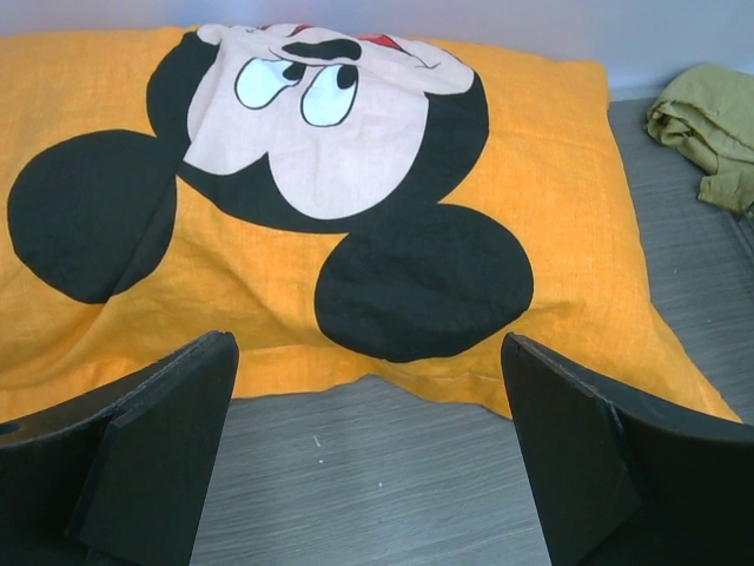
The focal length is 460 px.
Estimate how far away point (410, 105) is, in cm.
36.3
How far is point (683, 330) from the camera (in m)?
0.49
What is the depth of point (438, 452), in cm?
41.7
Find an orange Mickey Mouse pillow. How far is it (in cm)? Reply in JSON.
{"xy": [566, 201], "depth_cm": 35.7}
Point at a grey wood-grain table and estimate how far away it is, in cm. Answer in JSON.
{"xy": [389, 471], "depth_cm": 40.7}
